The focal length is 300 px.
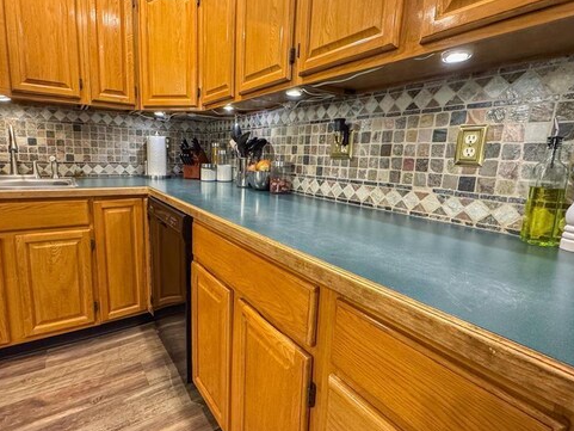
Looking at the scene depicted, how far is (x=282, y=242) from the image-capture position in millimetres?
704

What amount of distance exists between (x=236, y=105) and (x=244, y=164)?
34 cm

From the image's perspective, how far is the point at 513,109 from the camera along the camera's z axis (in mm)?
902

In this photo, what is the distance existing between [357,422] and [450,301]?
0.95 feet

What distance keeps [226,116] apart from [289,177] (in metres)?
0.87

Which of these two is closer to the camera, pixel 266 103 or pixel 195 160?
pixel 266 103

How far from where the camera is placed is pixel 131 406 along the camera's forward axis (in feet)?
4.14

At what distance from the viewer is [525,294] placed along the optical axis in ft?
1.70

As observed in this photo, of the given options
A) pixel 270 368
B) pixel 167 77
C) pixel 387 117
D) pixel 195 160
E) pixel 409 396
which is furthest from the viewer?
pixel 195 160

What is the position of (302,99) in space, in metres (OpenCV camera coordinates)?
(0.07, -0.58, 1.50)

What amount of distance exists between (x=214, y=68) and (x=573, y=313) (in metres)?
1.69

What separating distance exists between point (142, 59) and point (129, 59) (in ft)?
0.26

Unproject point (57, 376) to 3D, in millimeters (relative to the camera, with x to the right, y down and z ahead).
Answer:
(-1111, 775, 1384)

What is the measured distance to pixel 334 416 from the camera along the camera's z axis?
621 millimetres

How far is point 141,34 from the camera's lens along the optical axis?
5.77 ft

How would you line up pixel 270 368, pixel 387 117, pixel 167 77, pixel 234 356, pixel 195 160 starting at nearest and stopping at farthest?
pixel 270 368 < pixel 234 356 < pixel 387 117 < pixel 167 77 < pixel 195 160

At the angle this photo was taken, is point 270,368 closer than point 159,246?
Yes

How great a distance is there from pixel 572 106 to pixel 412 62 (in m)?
0.39

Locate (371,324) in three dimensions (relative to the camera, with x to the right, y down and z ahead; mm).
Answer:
(138, 181, 529)

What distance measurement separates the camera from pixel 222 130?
2.31 metres

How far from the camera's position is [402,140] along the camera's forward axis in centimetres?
115

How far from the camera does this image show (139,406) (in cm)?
127

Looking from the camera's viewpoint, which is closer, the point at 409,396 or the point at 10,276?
the point at 409,396
